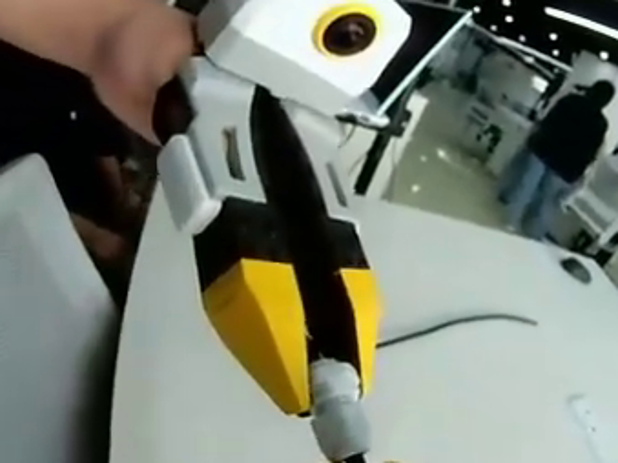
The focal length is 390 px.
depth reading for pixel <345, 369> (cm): 11.8
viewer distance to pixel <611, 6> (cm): 274.1
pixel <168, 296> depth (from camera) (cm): 38.1
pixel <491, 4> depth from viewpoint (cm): 454.2
